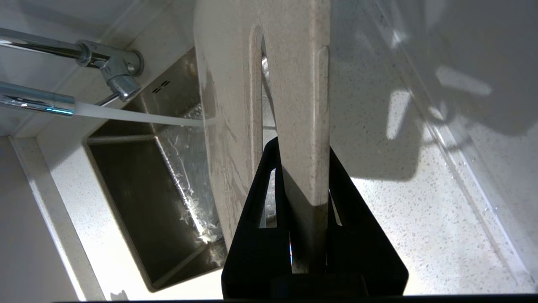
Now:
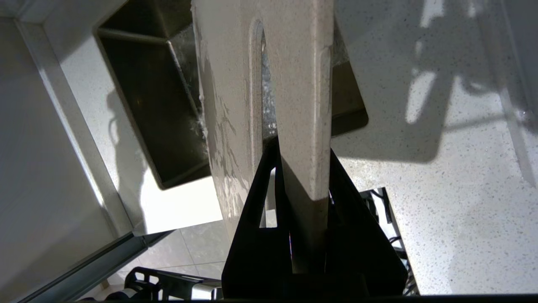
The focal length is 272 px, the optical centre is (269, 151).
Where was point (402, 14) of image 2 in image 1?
[360, 118]
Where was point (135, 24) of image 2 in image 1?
[122, 128]
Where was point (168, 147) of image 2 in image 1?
[158, 243]
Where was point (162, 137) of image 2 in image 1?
[151, 234]
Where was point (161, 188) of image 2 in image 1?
[151, 290]
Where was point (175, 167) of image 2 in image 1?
[165, 263]
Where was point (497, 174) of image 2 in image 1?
[479, 260]
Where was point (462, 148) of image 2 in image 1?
[440, 236]
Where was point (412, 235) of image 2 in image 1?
out of view
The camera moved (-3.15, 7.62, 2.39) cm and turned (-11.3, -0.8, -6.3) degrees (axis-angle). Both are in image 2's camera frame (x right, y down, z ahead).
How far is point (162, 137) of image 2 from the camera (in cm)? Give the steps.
In image 1: (151, 234)
Lens distortion: small
Without the rotation = (151, 234) rotated by (11.3, 0.8, 6.3) degrees = (154, 165)
Disparity in y = 165 − 137 = 28 px
Pixels from centre = 165 − 151 = 14 px
Depth = (focal length × move down − pixels from centre × move ahead) ÷ disparity = (272 × 7.62 − 14 × 2.39) ÷ 28 = (2072.64 − 33.46) ÷ 28 = 2039.18 ÷ 28 = 72.8 cm
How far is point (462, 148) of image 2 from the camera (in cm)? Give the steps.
In image 1: (440, 236)
Lens distortion: small
Without the rotation = (440, 236) rotated by (11.3, 0.8, 6.3) degrees = (430, 198)
Disparity in y = 198 − 148 = 50 px
Pixels from centre = 198 − 151 = 47 px
Depth = (focal length × move down − pixels from centre × move ahead) ÷ disparity = (272 × 7.62 − 47 × 2.39) ÷ 50 = (2072.64 − 112.33) ÷ 50 = 1960.31 ÷ 50 = 39.2 cm
